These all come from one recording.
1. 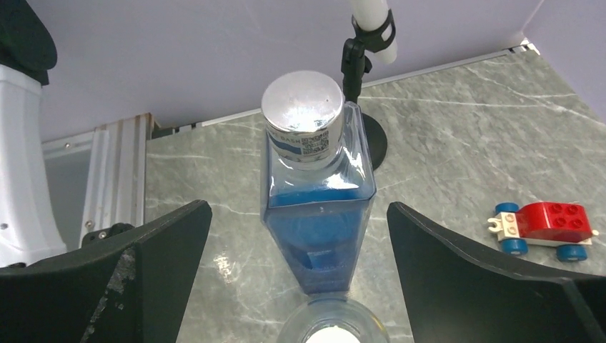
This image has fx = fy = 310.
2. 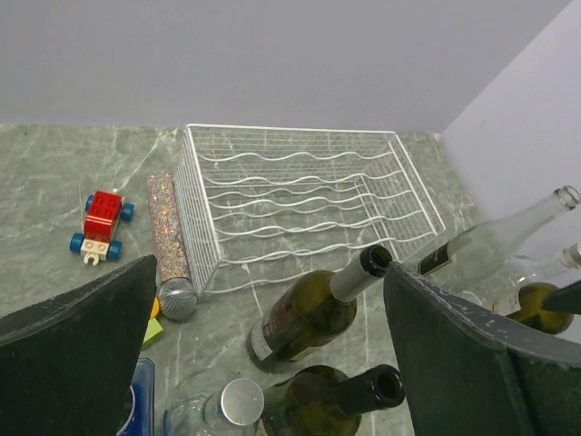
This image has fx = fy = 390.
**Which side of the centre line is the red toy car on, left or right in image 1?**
right

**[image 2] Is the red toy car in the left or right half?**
left

